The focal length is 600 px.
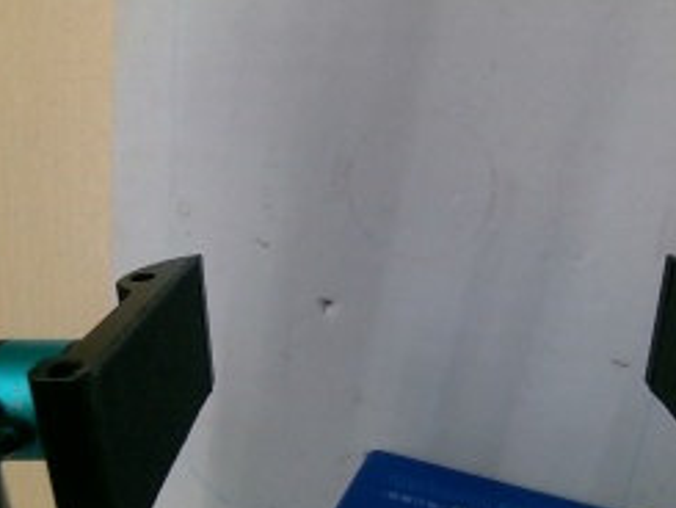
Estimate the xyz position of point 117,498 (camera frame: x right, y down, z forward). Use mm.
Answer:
(-27, 30, 74)

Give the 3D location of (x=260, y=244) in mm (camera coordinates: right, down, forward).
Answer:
(-28, -3, 222)

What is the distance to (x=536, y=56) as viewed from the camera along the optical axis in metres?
0.18

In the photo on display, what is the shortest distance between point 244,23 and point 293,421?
145mm

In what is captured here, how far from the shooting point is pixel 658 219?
0.576ft

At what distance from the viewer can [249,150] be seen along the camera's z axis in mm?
216

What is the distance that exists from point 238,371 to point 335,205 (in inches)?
3.07

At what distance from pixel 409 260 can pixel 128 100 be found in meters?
0.12

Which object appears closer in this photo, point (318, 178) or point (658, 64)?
point (658, 64)

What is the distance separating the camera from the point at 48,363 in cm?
7.5

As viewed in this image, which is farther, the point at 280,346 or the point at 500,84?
the point at 280,346

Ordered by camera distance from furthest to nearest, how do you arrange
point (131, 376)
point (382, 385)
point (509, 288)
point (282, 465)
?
point (282, 465), point (382, 385), point (509, 288), point (131, 376)

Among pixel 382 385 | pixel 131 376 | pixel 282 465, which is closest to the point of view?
pixel 131 376

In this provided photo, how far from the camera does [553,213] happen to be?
0.18m

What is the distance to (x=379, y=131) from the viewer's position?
0.652ft

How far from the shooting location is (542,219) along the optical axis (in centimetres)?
18.7

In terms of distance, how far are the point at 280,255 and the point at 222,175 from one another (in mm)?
36

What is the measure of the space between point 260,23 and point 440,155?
7.5 cm

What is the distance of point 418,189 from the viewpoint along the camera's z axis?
19.8cm

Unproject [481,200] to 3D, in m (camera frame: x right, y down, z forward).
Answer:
(0.047, -0.017, 0.192)

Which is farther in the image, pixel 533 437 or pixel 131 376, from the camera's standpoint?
pixel 533 437

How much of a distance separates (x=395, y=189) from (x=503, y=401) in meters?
0.08

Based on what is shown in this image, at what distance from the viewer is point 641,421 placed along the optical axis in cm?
18.9
